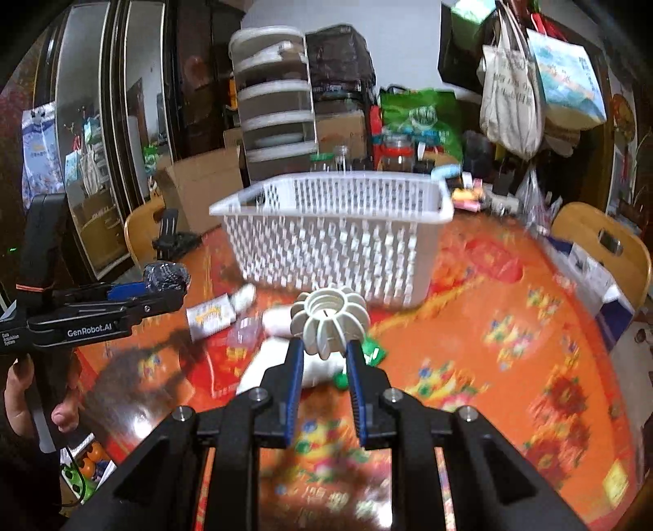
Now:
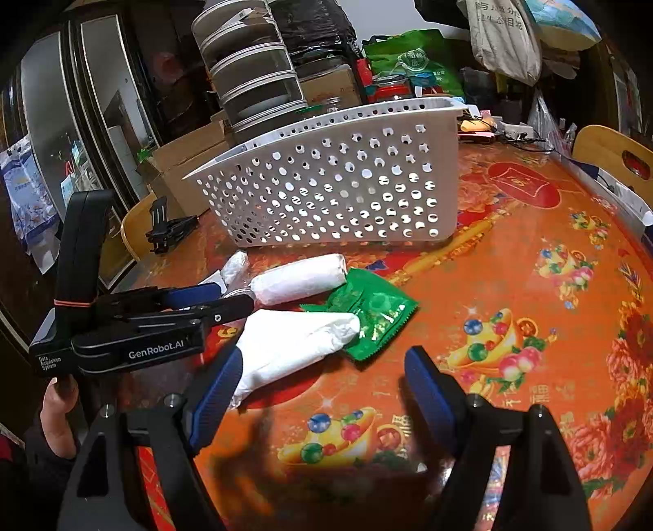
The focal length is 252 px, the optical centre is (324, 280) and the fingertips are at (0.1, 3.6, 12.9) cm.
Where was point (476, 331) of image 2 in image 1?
[427, 376]
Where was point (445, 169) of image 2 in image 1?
[426, 259]
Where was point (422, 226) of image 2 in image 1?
[399, 295]
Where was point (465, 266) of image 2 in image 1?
[428, 327]
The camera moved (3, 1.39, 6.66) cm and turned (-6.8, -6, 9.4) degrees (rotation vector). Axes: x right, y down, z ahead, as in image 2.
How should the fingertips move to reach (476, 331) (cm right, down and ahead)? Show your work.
Same point in image 1: (427, 376)
Lens distortion: too large to triangulate
Depth ≈ 15.1 cm
Right of the camera ≈ 10.7 cm
Down from the camera ≈ 3.6 cm
From the fingertips = (right, down, depth) - fingertips = (10.7, 3.6, 15.1) - (0.1, 3.6, 12.9) = (10.6, 0.0, 2.2) cm
Between the fingers? no
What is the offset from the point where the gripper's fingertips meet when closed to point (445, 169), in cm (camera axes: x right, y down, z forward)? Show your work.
Same point in image 1: (426, 259)
Lens distortion: too large to triangulate
Depth ≈ 16.5 cm
Right of the camera ≈ 9.3 cm
Down from the camera ≈ -8.5 cm
From the fingertips = (right, down, depth) - fingertips = (9.3, -8.5, 16.5) - (0.1, 3.6, 12.9) = (9.2, -12.1, 3.6) cm
Between the fingers? no
